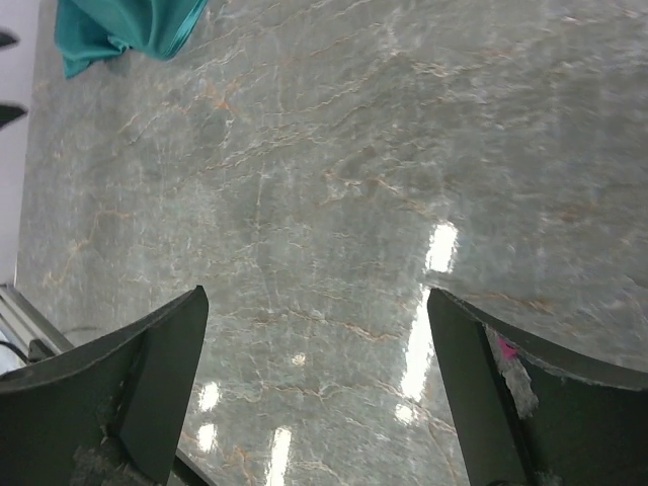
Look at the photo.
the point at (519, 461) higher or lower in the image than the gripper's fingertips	lower
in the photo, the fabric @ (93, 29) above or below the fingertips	above
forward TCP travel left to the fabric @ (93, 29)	37 cm
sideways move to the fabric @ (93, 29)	left 24 cm
